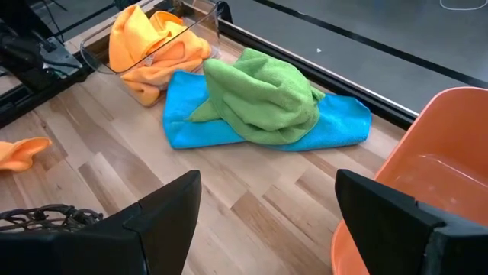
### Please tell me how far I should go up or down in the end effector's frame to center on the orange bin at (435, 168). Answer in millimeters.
106 down

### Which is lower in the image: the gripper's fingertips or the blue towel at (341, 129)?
The gripper's fingertips.

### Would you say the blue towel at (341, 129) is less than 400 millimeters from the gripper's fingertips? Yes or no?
Yes.

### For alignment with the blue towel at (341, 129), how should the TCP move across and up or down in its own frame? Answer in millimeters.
135 right; 69 down

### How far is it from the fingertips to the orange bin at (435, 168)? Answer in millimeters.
347

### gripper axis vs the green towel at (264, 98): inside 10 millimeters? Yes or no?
No.

